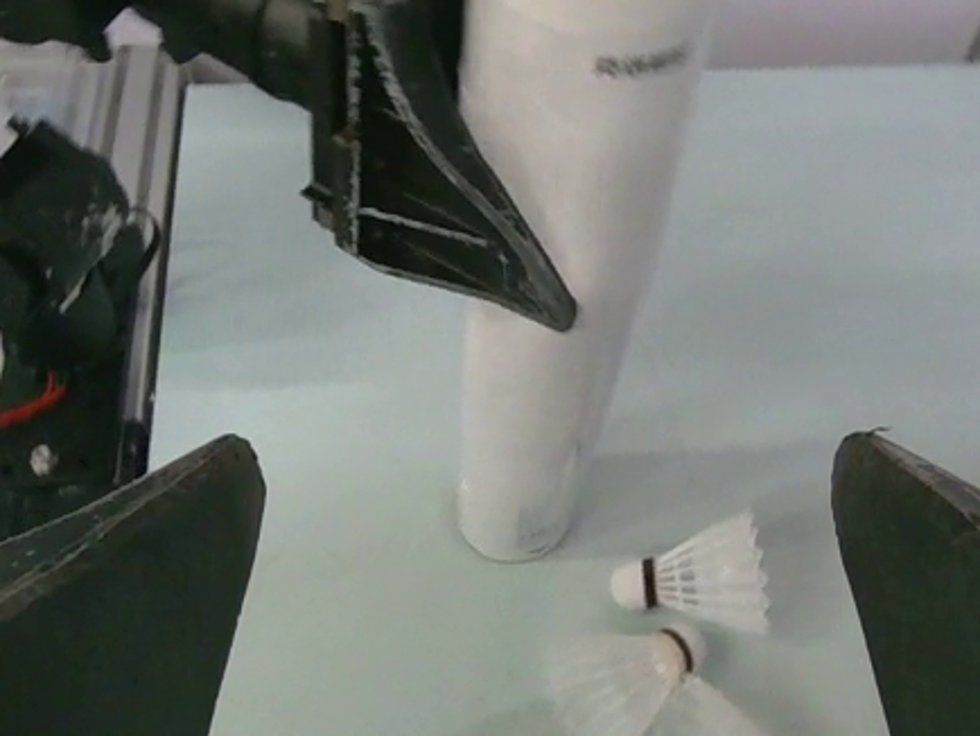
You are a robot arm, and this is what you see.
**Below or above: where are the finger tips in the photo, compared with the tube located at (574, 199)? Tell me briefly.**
In the photo, the finger tips are below the tube located at (574, 199).

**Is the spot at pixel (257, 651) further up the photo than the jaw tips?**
No.

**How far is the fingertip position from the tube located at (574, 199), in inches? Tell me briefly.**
The fingertips are 6.4 inches from the tube located at (574, 199).

